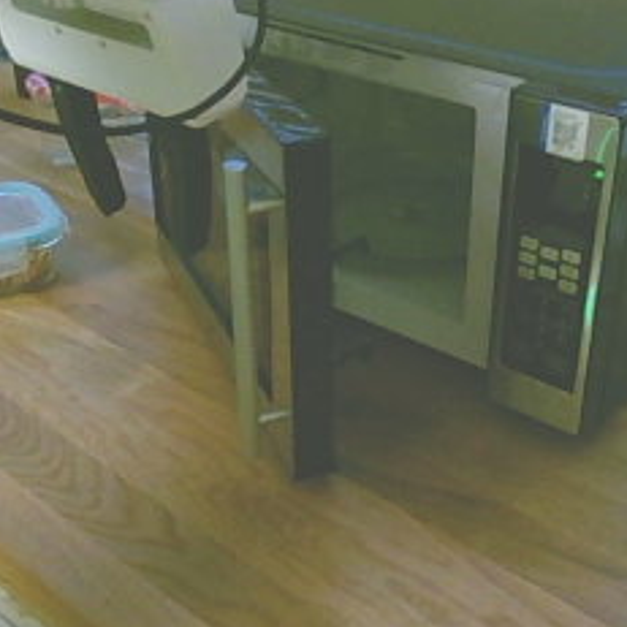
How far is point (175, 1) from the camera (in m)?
0.536
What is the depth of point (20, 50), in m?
0.664
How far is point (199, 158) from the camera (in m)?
0.625
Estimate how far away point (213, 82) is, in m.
0.558
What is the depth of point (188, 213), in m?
0.640
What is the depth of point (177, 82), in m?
0.560
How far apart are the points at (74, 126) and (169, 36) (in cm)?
16.4
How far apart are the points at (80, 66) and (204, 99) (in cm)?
10.8
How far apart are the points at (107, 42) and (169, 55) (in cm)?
6.1
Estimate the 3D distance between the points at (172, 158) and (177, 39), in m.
0.093
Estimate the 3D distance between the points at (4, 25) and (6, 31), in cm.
0.4
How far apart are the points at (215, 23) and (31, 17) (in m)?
0.148
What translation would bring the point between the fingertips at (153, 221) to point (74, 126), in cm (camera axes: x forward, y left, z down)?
-1.1, 4.8, -5.9
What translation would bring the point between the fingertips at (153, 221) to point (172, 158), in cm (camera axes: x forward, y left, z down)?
-7.4, -2.4, -3.0
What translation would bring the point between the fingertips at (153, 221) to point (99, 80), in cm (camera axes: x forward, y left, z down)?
-7.4, 1.8, -7.5
